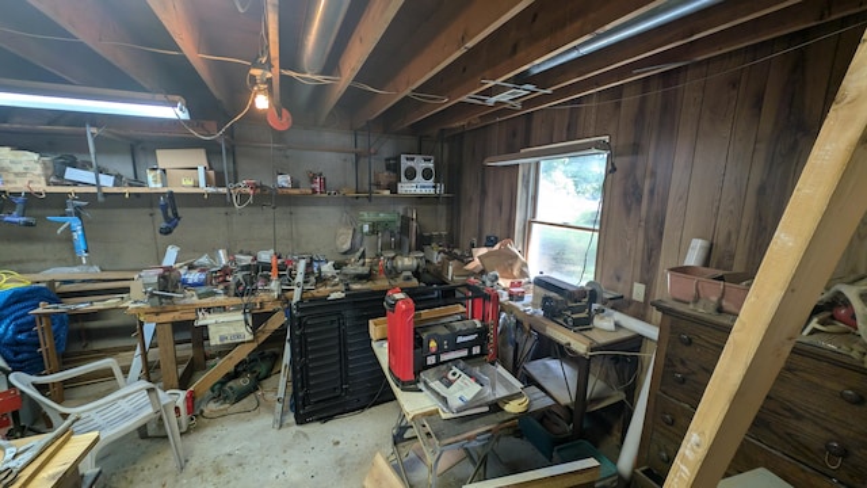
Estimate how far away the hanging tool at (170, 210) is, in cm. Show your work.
Edges: (169, 190), (169, 235)
Real span parallel to the image plane ≈ 37.7 cm
Span in the image = 235 − 190 = 45 px
Focal length ≈ 320 px
Depth = focal length × real span ÷ span in the image = 320 × 37.7 ÷ 45 = 268.1 cm
